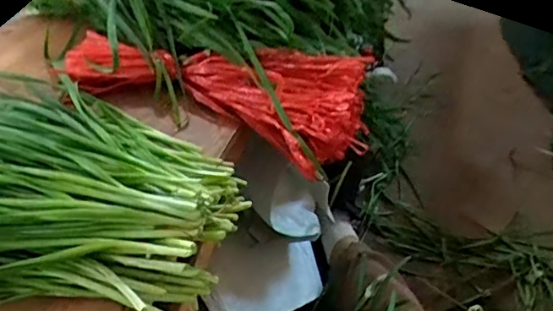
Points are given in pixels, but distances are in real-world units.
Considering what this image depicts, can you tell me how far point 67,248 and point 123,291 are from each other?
6.3cm

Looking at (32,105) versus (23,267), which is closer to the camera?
(23,267)

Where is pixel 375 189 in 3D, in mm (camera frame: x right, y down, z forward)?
(185, 64, 984)

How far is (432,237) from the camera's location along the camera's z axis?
0.899 m

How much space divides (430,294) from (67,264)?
0.625 meters

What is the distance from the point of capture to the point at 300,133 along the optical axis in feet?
1.585

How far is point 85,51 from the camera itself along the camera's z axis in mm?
589

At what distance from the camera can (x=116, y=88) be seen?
0.582 meters

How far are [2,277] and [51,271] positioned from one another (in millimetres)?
38

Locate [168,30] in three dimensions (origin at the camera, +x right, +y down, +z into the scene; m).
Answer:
(-0.118, -0.137, 0.572)

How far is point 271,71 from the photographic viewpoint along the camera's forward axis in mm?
510

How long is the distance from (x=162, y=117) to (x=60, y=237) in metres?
0.188

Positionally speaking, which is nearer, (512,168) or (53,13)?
(53,13)

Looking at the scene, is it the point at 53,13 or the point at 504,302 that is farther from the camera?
the point at 504,302

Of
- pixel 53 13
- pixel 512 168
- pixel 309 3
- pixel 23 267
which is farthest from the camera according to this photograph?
pixel 512 168

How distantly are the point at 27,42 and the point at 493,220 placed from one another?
93.1cm

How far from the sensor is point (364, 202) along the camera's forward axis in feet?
3.169

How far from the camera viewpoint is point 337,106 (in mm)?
485

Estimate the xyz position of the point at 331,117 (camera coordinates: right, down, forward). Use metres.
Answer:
(0.050, -0.035, 0.481)

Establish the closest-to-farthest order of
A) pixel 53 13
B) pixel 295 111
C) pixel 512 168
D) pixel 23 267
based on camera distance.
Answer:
pixel 23 267
pixel 295 111
pixel 53 13
pixel 512 168

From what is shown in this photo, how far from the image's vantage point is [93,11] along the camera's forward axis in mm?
656

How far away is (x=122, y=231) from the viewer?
0.386 m

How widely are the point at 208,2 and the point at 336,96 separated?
178 millimetres
